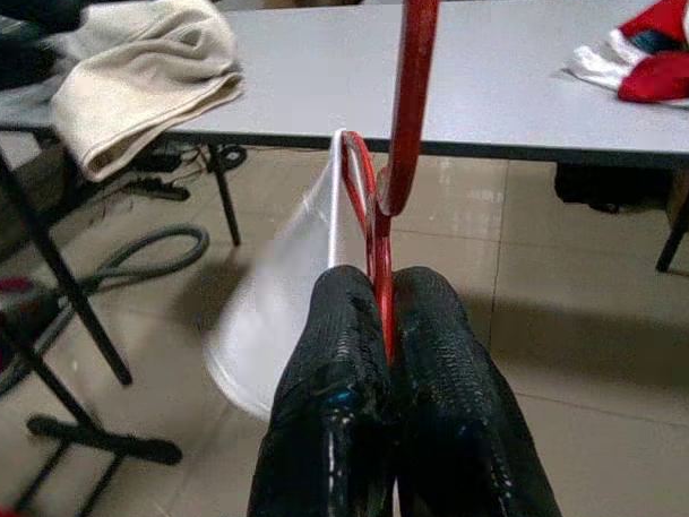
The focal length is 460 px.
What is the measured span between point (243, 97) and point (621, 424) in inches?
37.07

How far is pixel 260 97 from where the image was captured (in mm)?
585

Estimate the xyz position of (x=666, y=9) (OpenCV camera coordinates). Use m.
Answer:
(0.391, -0.302, 0.541)

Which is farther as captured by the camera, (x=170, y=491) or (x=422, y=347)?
(x=170, y=491)

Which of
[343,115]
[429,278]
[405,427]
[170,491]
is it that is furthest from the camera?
[170,491]

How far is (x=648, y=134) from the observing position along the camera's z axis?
1.338 ft

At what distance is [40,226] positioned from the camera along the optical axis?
2.732 ft

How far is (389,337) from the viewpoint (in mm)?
76

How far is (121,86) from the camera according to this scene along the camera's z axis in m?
0.598

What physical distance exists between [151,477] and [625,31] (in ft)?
3.745

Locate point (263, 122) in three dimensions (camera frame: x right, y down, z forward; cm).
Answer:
(-9.4, -15.7, 52.0)

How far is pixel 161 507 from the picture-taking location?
89.5cm

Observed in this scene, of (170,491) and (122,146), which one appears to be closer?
(122,146)

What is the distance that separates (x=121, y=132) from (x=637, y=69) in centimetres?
58.1

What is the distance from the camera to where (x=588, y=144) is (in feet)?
1.327

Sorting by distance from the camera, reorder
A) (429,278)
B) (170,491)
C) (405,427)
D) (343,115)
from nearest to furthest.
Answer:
(405,427) < (429,278) < (343,115) < (170,491)

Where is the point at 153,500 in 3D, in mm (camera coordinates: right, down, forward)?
(-383, 485, 908)

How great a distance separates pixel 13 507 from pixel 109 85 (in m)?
0.898

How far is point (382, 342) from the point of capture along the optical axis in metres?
0.070

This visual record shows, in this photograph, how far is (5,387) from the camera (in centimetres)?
120.2

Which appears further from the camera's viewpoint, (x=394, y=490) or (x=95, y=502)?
(x=95, y=502)

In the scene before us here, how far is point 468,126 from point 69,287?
84.5cm

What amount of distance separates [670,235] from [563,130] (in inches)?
34.15
